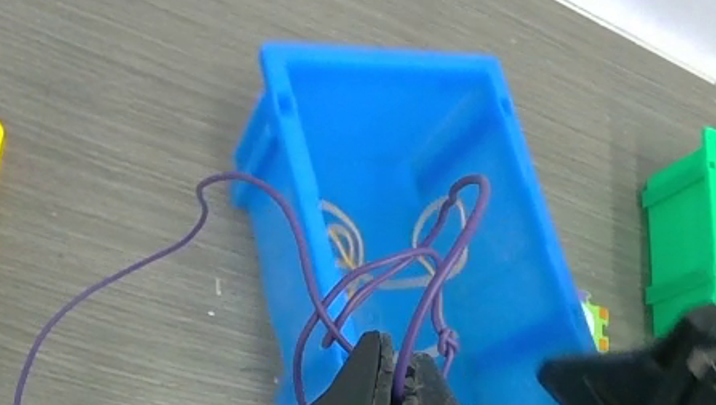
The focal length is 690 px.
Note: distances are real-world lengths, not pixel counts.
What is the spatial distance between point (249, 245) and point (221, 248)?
1.7 cm

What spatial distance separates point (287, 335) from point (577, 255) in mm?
256

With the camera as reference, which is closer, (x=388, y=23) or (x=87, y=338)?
(x=87, y=338)

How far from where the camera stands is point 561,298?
371 mm

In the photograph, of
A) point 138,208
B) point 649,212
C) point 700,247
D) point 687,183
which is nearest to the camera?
point 138,208

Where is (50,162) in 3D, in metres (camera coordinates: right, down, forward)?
(-0.179, -0.022, 0.423)

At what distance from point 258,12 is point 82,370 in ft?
0.921

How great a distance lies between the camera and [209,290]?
0.424 m

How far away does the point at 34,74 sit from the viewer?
17.40 inches

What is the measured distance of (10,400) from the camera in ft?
1.190

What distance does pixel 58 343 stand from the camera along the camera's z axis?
38.3 centimetres

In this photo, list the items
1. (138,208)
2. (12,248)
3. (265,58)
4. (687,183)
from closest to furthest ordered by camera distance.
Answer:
(265,58), (12,248), (138,208), (687,183)

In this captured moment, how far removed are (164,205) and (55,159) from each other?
0.066 meters

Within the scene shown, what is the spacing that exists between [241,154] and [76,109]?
10.5cm

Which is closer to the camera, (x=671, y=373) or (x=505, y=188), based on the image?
(x=671, y=373)

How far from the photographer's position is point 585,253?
545mm

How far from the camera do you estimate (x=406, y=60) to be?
41.2cm

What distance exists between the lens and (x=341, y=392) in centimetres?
10.6

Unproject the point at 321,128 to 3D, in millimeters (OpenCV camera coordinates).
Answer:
(-22, -45, 440)

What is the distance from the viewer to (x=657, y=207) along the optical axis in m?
0.574

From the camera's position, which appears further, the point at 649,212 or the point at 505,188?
the point at 649,212

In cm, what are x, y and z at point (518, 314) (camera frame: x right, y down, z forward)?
(9.6, 6.7, 40.2)

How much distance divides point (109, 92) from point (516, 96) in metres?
0.318
